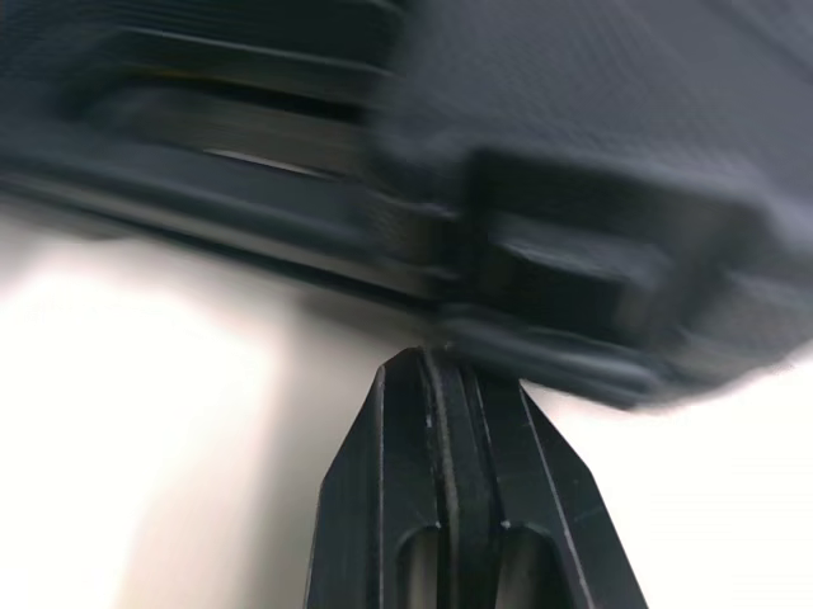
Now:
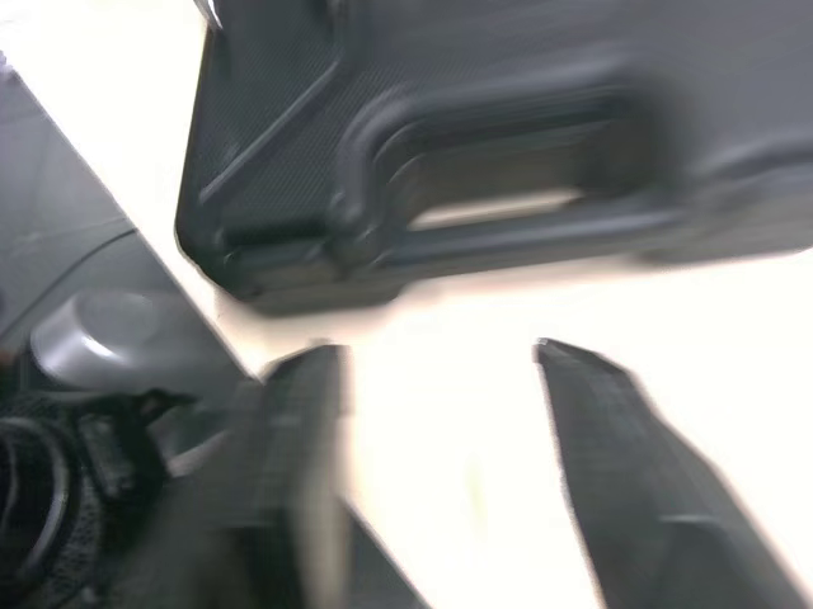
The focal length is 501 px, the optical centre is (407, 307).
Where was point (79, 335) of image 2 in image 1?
out of view
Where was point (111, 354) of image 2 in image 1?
out of view
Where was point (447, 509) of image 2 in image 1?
out of view
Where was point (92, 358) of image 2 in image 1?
out of view
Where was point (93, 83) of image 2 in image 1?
out of view
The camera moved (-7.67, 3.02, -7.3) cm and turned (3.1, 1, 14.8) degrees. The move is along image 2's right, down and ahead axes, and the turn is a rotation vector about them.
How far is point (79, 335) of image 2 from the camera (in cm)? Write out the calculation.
Same point in image 1: out of view, so can't triangulate
Depth by eye ~ 37.4 cm
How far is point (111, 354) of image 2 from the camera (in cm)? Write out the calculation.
Same point in image 1: out of view, so can't triangulate
Depth by eye ~ 37.9 cm
